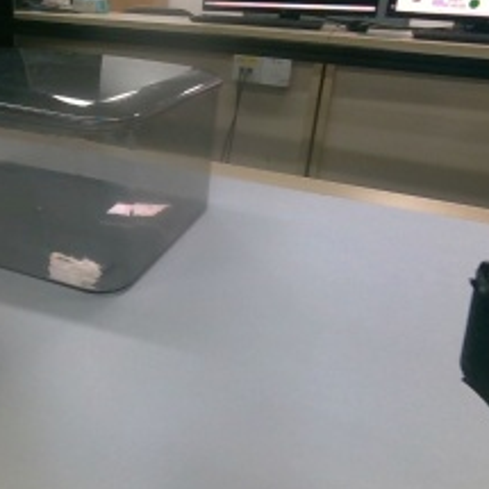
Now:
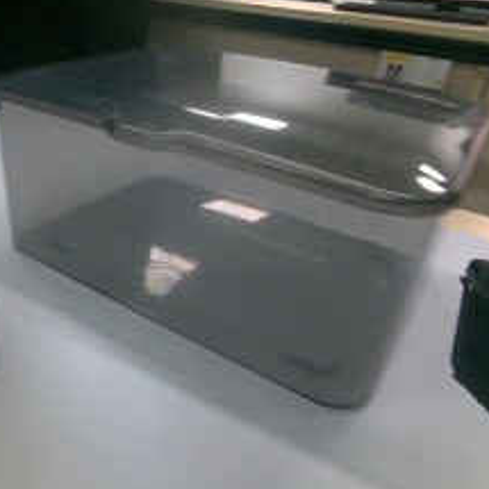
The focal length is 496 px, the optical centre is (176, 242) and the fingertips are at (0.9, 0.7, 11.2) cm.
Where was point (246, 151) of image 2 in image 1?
out of view
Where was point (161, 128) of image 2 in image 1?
out of view
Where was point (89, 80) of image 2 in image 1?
out of view
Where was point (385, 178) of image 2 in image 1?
[99, 110]
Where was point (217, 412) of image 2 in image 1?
[14, 310]
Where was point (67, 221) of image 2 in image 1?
out of view
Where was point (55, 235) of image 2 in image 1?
out of view
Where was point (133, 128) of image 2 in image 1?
out of view
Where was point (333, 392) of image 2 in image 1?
[103, 283]
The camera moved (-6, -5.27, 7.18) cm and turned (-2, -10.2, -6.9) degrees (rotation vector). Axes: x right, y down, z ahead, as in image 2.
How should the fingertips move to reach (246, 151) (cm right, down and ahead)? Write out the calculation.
In image 1: out of view, so can't triangulate
Depth by eye ≈ 18.6 cm
Right of the camera = (x - centre x) * depth / focal length = (246 - 176) * 18.6 / 496 = 2.6 cm
Down from the camera = (y - centre y) * depth / focal length = (151 - 242) * 18.6 / 496 = -3.4 cm
Offset = (right, down, depth) - fingertips = (2.6, -3.4, 18.6) - (0.9, 0.7, 11.2) = (1.7, -4.1, 7.4) cm
Is that point where the fingertips would close? no
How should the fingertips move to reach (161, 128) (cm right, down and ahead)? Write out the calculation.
In image 1: out of view, so can't triangulate
Depth by eye ≈ 20.4 cm
Right of the camera = (x - centre x) * depth / focal length = (161 - 176) * 20.4 / 496 = -0.6 cm
Down from the camera = (y - centre y) * depth / focal length = (128 - 242) * 20.4 / 496 = -4.7 cm
Offset = (right, down, depth) - fingertips = (-0.6, -4.7, 20.4) - (0.9, 0.7, 11.2) = (-1.5, -5.4, 9.2) cm
Is that point where the fingertips would close? no
